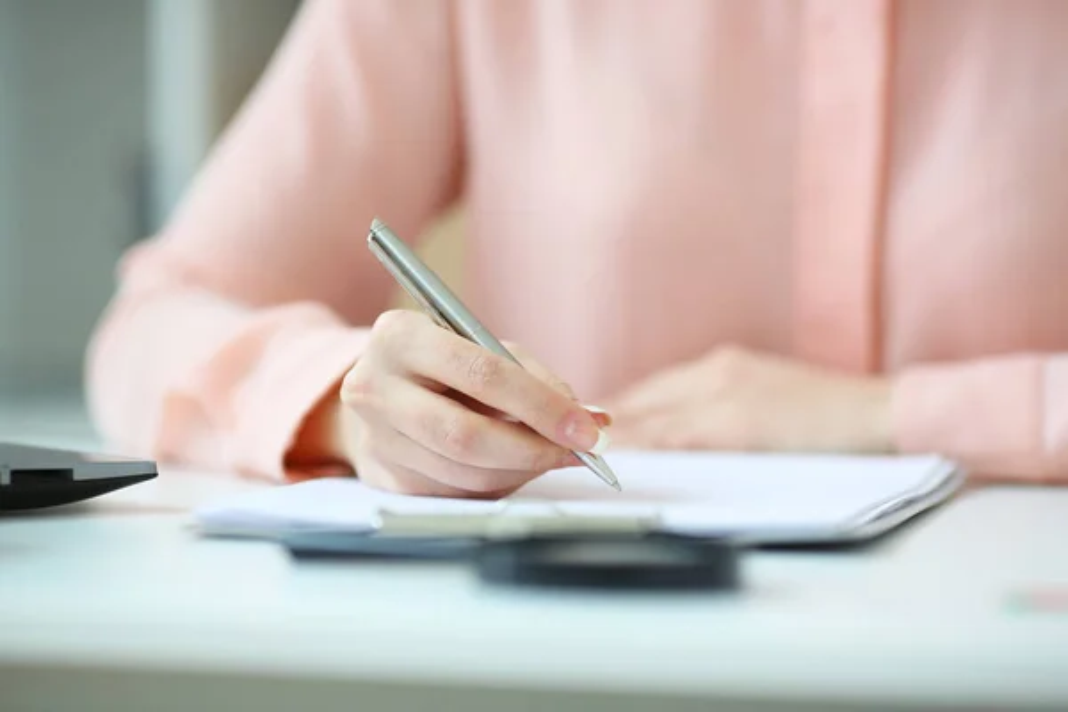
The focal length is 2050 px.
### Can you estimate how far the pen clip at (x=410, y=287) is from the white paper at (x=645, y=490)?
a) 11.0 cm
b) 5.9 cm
a)

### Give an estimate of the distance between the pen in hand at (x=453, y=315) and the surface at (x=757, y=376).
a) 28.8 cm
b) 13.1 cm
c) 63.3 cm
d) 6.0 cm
a)

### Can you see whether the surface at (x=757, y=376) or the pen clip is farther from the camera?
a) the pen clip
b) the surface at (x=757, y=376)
b)

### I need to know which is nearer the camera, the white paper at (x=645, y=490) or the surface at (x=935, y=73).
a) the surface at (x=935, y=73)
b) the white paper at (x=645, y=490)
b)

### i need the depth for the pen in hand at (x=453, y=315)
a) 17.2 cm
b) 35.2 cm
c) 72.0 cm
c)

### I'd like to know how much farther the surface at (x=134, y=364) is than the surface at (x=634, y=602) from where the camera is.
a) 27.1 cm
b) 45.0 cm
b)

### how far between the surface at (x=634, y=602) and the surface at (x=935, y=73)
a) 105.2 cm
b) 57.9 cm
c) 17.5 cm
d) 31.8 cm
b)

